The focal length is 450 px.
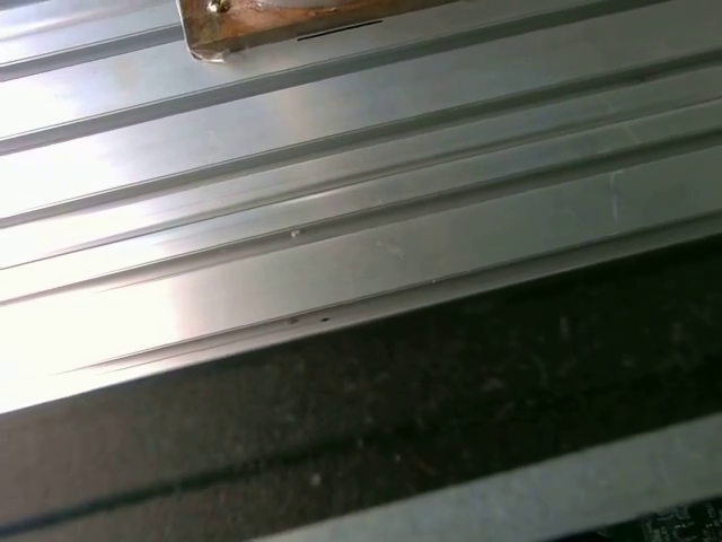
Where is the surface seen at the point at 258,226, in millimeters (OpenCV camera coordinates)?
(-49, -24, 217)

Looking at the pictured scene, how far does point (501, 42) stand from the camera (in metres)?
0.22

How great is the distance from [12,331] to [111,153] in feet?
0.32

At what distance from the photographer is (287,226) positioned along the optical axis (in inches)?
8.55

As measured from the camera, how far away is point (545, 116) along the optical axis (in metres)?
0.22

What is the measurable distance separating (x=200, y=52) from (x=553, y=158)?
181mm

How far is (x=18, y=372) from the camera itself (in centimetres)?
21.0

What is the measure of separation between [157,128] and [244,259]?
0.08m

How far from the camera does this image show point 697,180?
0.715 ft

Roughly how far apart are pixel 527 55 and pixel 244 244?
0.17 m

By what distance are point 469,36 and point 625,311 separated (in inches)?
8.91

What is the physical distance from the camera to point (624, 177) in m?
0.22

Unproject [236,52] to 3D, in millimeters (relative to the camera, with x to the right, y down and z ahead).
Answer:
(-62, -111, 222)

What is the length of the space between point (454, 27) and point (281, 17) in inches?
3.37

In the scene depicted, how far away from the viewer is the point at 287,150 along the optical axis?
219mm

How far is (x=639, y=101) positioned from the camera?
0.728 ft

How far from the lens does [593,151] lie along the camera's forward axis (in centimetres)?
22.1

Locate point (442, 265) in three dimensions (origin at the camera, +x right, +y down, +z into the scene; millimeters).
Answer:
(39, -5, 218)
